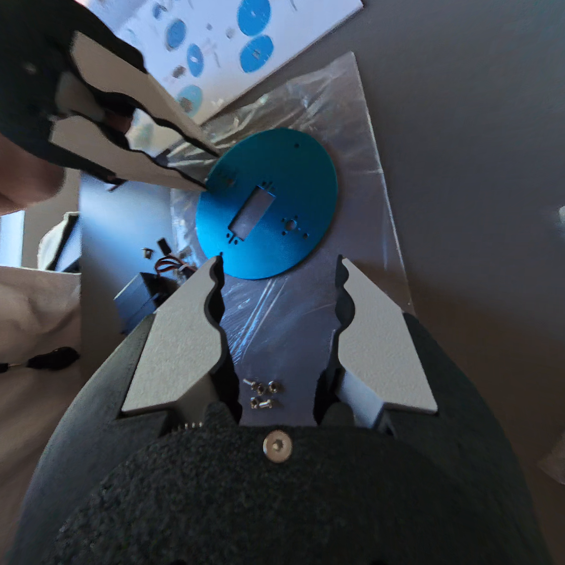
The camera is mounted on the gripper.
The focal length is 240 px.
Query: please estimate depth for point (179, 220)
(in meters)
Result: 0.215 m.
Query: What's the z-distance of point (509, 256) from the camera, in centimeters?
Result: 12.2 cm.
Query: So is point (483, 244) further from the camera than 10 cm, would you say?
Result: Yes.
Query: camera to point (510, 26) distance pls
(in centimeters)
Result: 13.6 cm.
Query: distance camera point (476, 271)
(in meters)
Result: 0.126 m.
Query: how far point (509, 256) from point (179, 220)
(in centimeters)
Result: 23.3 cm.
